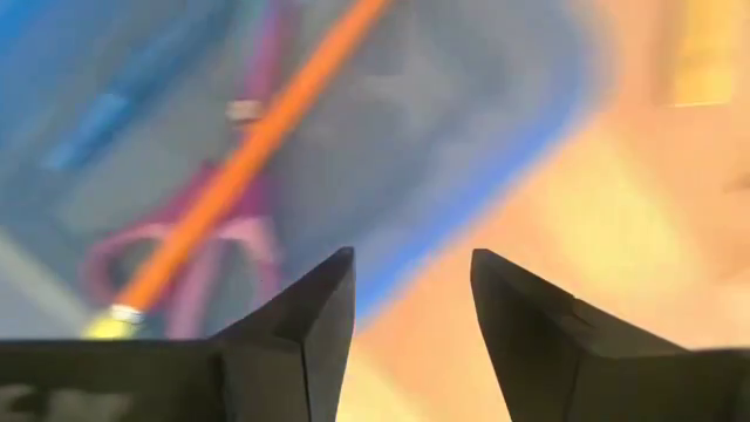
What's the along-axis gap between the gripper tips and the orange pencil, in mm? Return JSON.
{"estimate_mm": 40}

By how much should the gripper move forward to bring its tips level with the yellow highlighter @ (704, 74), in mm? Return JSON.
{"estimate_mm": 66}

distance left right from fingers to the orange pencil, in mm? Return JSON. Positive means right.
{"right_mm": -47}

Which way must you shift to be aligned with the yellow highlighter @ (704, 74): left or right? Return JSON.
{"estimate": "right"}

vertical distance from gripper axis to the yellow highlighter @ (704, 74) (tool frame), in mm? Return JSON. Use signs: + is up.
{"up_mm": 54}

